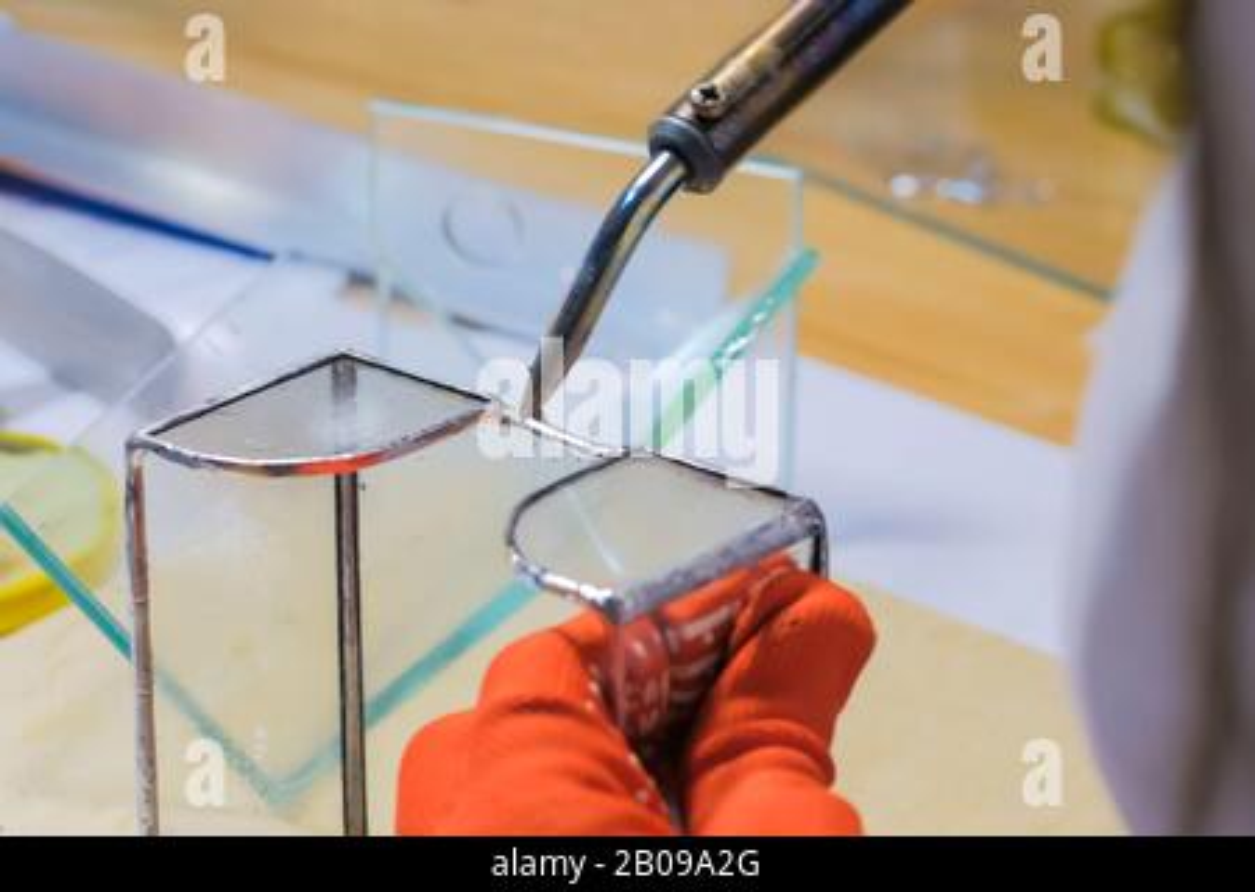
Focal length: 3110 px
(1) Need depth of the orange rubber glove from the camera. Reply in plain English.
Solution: Estimated at 21.3 inches.
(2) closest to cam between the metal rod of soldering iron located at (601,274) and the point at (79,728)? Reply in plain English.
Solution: That would be the metal rod of soldering iron located at (601,274).
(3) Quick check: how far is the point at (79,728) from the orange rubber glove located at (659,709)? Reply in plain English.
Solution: The distance is about 9.7 inches.
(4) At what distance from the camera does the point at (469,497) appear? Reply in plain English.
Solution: The depth is 25.3 inches.
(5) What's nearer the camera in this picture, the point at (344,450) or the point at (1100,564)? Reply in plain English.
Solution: The point at (1100,564) is closer.
